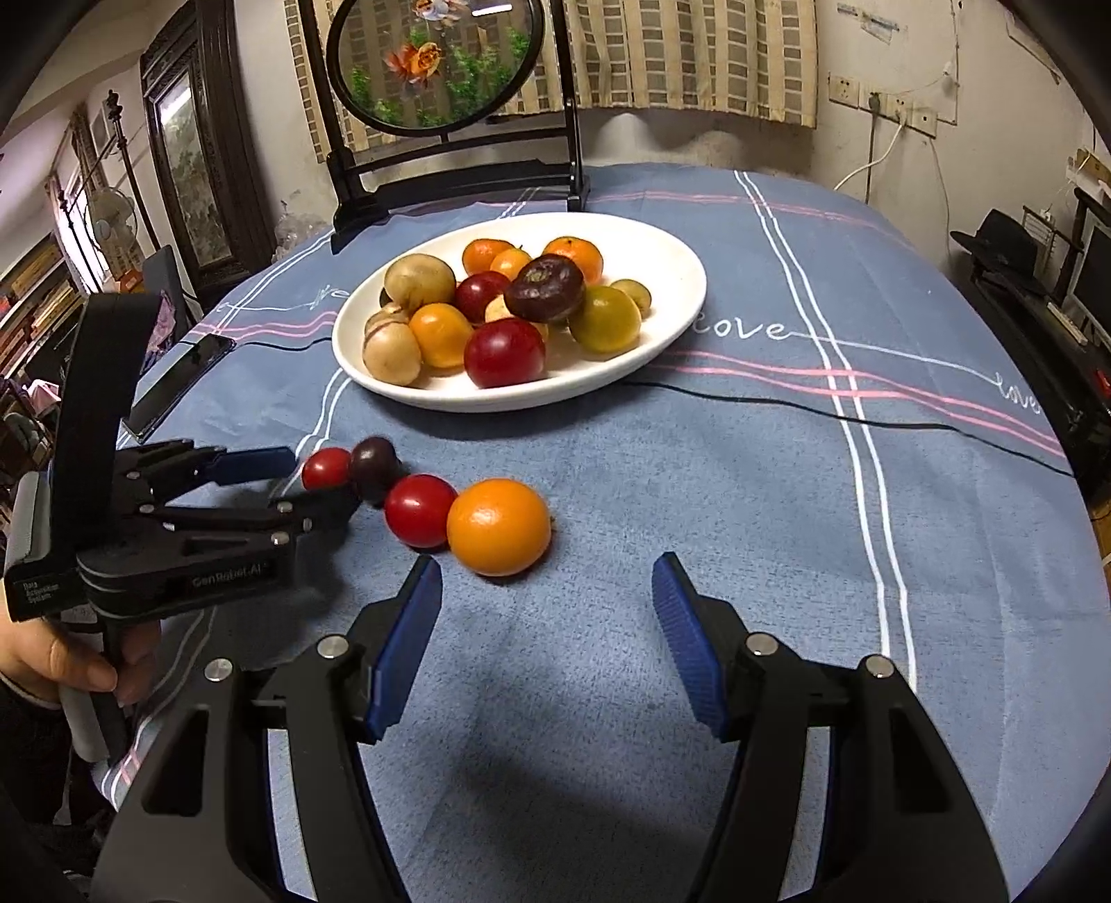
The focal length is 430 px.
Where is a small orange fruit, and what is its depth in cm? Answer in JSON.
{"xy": [499, 525], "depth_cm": 14.6}
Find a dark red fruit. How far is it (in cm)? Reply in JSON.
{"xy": [326, 471], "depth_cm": 18.5}
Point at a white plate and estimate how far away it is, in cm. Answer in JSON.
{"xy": [642, 252], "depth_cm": 29.9}
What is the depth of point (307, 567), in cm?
17.5
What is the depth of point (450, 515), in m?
0.155
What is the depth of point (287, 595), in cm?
16.5
